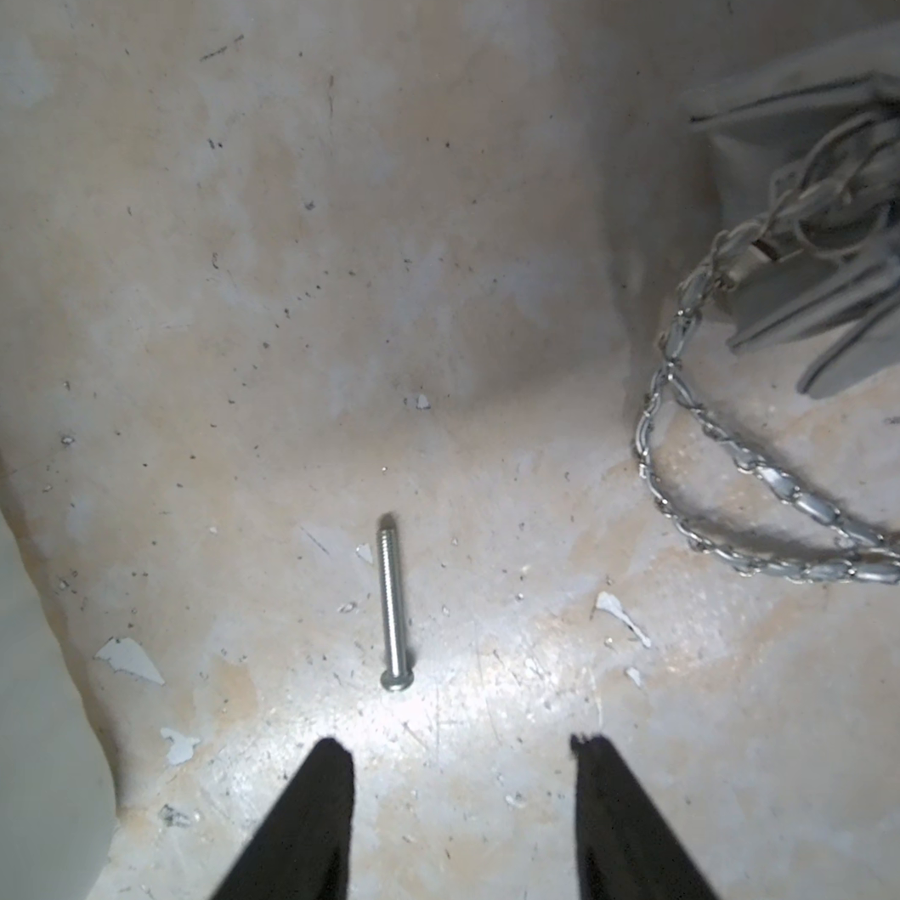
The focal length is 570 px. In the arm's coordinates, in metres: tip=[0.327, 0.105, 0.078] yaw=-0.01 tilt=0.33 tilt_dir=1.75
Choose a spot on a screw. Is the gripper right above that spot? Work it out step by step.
Screw: at (395, 620)
Going straight down, the gripper lands at: (448, 606)
Error right in the image ≈ -0.014 m
Error up in the image ≈ -0.004 m
Image right, in the arm's axes = (cos(yaw), sin(yaw)) = (cos(-0.01), sin(-0.01)) = (1.000, -0.010)
Image up, in the arm's axes = (-sin(yaw), cos(yaw)) = (0.010, 1.000)
Move = error right × image right + error up × image up = -0.014 × (1.000, -0.010) + (-0.004) × (0.010, 1.000) = (-0.014, -0.004) m
New position = tip + move = (0.327, 0.105) + (-0.014, -0.004) = (0.313, 0.101) m
Distance to move = √((-0.014)² + (-0.004)²) = 0.015 m
Lined up (within 0.02 m)? 0.015 < 0.02, so yes
